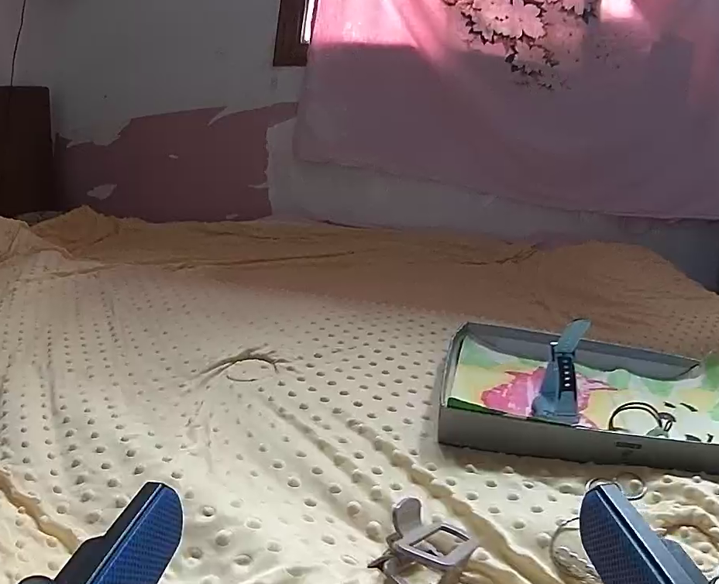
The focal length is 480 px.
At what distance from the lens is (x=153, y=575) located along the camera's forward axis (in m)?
0.084

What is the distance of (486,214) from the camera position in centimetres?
130.1

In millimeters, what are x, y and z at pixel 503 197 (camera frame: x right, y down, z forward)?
(394, -269, 1271)

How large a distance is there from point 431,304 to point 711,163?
102.0 cm

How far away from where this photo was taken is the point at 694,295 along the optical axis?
32.49 inches

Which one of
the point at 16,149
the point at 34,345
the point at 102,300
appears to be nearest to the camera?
the point at 34,345

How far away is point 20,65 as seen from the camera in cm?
136.3

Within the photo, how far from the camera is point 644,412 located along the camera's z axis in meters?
0.433

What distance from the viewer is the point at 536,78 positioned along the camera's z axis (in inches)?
46.28

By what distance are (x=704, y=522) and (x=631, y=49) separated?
4.350ft

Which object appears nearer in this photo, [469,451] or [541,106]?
[469,451]

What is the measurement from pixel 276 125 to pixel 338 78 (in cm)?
22.9

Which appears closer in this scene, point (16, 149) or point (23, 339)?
point (23, 339)

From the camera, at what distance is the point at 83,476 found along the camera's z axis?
0.915 ft

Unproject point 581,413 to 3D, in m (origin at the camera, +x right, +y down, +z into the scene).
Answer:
(0.226, 0.119, 0.436)

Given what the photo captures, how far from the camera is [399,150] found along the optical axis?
1290 mm

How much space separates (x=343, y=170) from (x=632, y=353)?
990mm
